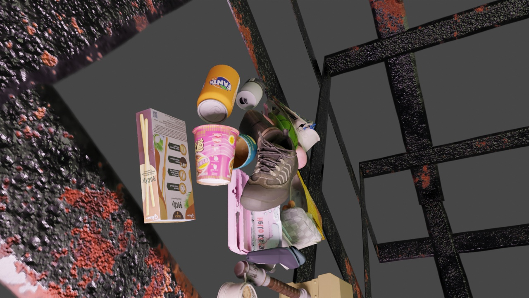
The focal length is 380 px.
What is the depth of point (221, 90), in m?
0.833
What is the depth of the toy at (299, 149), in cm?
112.4
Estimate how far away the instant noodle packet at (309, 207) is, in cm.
134.5
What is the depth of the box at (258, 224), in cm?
90.9
